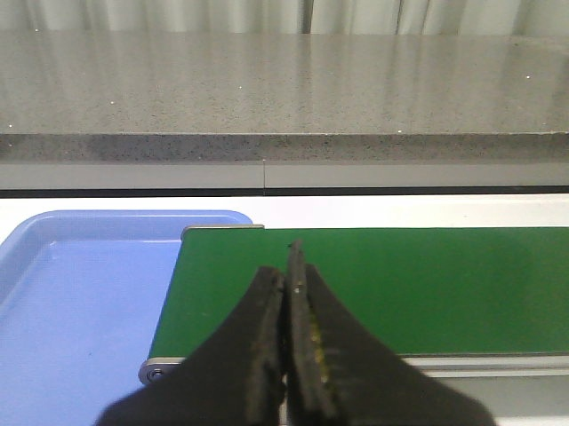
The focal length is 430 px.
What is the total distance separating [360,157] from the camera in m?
0.570

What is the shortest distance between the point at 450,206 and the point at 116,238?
423mm

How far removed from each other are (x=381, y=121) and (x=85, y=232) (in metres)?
0.396

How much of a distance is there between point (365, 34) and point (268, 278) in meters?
1.078

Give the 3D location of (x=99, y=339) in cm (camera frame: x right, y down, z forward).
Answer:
(-16.6, 13.0, 39.1)

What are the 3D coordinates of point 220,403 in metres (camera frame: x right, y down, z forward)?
(-0.009, 0.029, 0.060)

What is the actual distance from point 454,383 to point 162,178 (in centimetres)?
42.7

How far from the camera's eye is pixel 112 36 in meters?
1.010

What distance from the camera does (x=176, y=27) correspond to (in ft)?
3.497

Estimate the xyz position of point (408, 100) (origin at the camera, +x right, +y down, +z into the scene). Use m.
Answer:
(0.185, -0.139, 0.657)

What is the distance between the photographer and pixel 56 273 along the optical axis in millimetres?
465

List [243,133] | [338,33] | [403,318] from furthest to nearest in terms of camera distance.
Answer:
[338,33], [243,133], [403,318]

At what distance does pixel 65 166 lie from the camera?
0.574 metres

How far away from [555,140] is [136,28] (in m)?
0.922

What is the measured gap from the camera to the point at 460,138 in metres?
0.555

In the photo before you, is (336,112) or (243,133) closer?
(243,133)

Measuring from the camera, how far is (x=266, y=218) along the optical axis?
55.6 cm

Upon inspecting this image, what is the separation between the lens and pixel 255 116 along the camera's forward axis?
603 millimetres

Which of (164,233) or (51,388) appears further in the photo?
(164,233)

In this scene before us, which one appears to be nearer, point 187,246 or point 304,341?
point 304,341

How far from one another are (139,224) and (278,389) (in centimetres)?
45.3

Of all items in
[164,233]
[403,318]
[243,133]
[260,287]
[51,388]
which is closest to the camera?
[260,287]

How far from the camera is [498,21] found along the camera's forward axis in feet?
3.573
